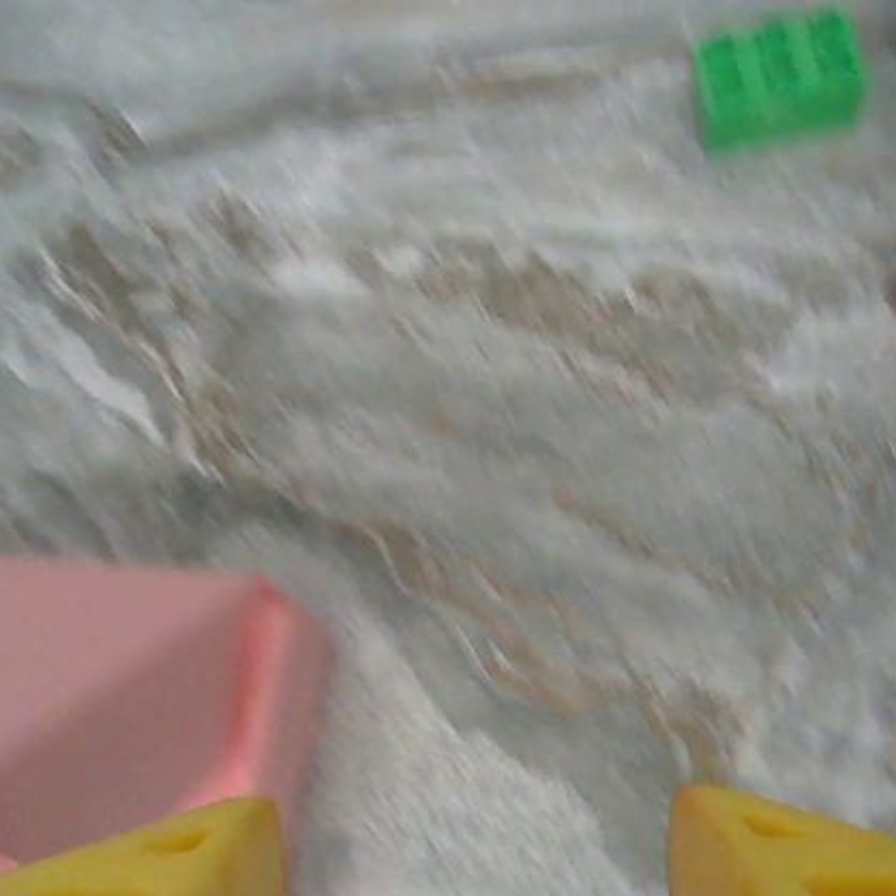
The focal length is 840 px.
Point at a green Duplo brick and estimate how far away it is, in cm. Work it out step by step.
Position in the image: (779, 76)
Endpoints: (695, 94), (861, 60)
Span in pixels = sqrt((861 - 695)^2 + (94 - 60)^2) = 169 px
Physical span ≈ 4.9 cm
Distance from the camera = focal length * physical span / span in pixels = 840 * 4.9 / 169 = 24.4 cm
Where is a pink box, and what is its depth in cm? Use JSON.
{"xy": [50, 706], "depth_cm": 15.1}
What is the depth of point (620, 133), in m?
0.286
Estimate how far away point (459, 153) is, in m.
0.298
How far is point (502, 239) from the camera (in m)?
0.282
